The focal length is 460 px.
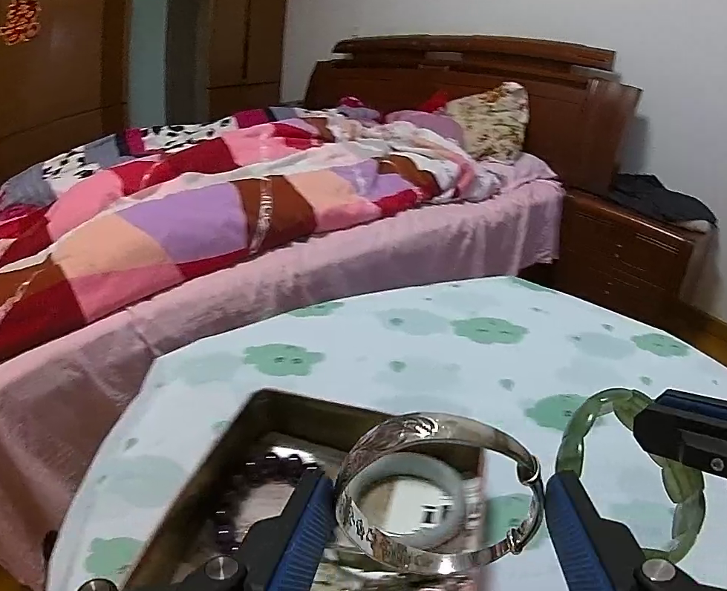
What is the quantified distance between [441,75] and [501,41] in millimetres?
341

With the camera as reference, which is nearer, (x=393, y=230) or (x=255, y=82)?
(x=393, y=230)

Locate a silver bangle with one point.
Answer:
(424, 554)

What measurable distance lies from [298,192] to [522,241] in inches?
31.25

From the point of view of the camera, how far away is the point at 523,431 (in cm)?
30.4

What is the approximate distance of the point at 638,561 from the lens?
2.52 inches

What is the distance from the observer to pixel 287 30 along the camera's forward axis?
315.7cm

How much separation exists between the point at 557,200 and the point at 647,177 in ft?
1.545

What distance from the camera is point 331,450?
285 millimetres

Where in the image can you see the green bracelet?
(681,503)

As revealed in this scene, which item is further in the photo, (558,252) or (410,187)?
(558,252)

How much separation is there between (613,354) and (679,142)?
5.305 feet

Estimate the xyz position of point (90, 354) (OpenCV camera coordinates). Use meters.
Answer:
(-0.472, 0.081, 0.679)

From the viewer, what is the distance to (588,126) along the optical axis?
1.531m

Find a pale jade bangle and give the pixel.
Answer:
(405,477)

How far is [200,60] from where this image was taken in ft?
9.327

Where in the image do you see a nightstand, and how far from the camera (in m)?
[633, 250], 1.394 m

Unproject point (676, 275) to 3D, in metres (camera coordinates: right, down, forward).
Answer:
(1.040, -0.103, 1.280)

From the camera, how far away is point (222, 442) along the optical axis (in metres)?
0.237

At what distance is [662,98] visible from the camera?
144.0 cm

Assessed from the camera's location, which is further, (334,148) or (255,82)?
(255,82)
